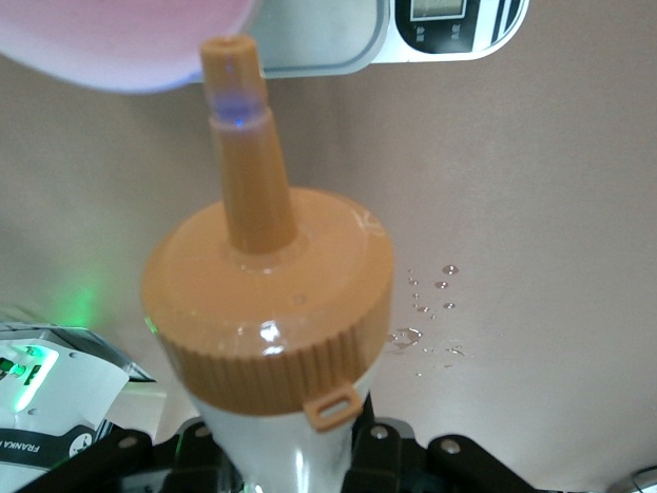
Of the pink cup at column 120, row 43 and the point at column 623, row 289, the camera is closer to the pink cup at column 120, row 43.
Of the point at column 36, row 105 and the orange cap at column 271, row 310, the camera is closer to the orange cap at column 271, row 310.
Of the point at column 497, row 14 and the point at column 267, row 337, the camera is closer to the point at column 267, row 337.
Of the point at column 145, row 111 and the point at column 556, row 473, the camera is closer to the point at column 145, row 111.
